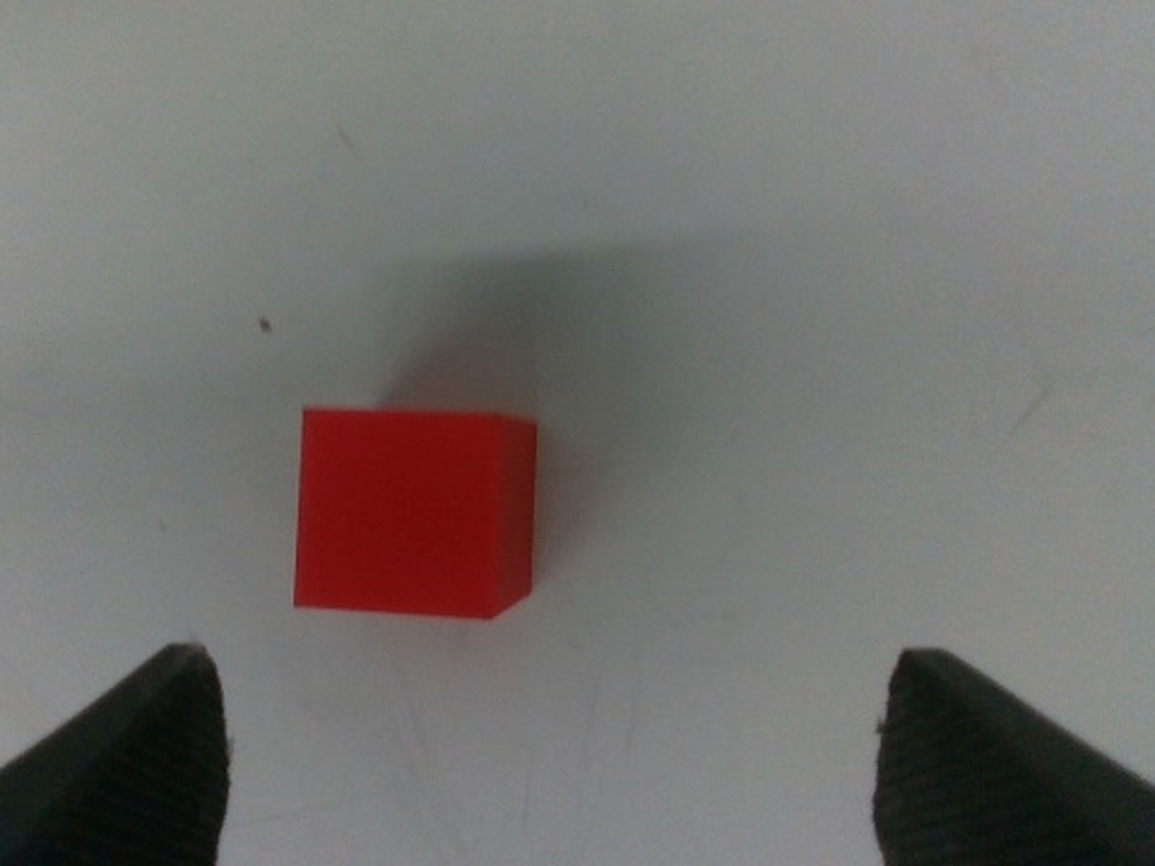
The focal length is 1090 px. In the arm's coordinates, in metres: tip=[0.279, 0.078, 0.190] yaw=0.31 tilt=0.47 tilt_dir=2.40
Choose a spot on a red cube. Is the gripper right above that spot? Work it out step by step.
Red cube: at (415, 477)
Spot straight below the gripper: (678, 582)
Gap right in the image ≈ -0.053 m
Gap up in the image ≈ 0.027 m
Image right, in the arm's axes = (cos(yaw), sin(yaw)) = (cos(0.31), sin(0.31)) = (0.952, 0.305)
Image up, in the arm's axes = (-sin(yaw), cos(yaw)) = (-0.305, 0.952)
Move = gap right × image right + gap up × image up = -0.053 × (0.952, 0.305) + 0.027 × (-0.305, 0.952) = (-0.059, 0.010) m
New position = tip + move = (0.279, 0.078) + (-0.059, 0.010) = (0.220, 0.088) m
Length of the move = √((-0.059)² + 0.010²) = 0.060 m
Lined up (within 0.02 m)? 0.060 ≥ 0.02, so no
